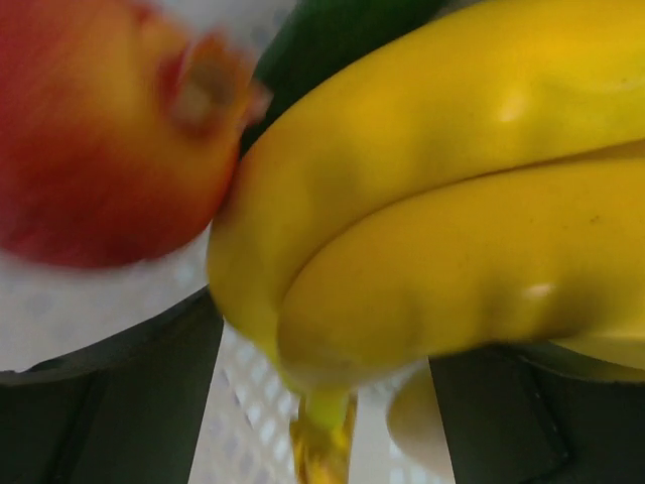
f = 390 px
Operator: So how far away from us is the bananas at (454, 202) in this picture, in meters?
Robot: 0.083m
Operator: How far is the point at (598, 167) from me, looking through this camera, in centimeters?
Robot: 7.9cm
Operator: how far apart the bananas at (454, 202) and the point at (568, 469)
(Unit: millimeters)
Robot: 52mm
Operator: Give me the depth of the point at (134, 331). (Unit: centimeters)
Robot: 9.5cm
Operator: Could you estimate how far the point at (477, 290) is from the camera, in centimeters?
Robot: 8.1cm
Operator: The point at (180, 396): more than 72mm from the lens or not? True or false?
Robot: true
